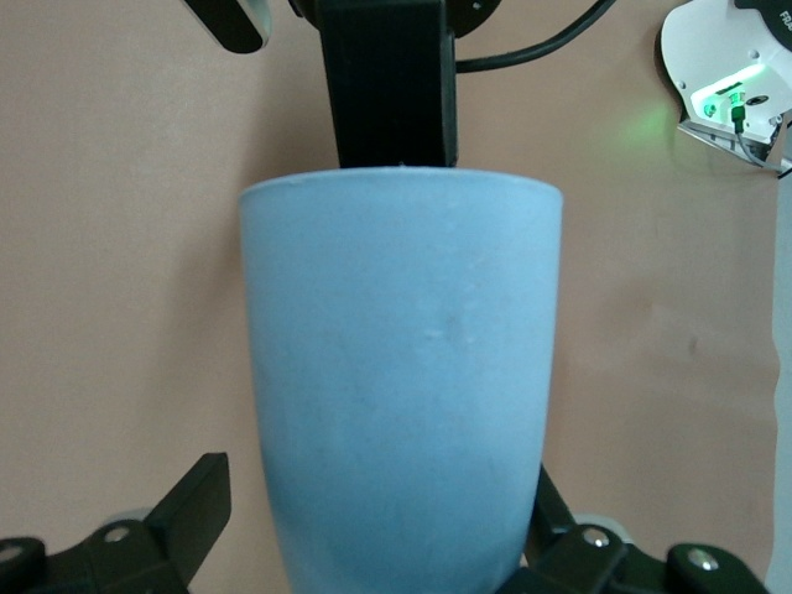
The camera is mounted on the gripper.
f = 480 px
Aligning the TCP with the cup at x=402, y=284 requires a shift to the right.
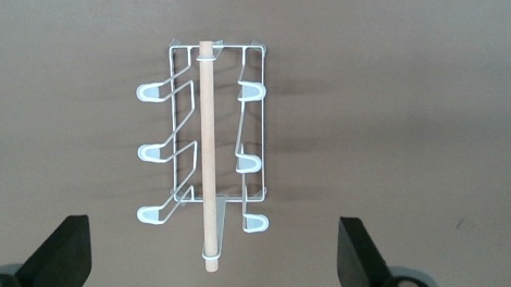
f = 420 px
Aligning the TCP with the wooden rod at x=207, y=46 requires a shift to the left.
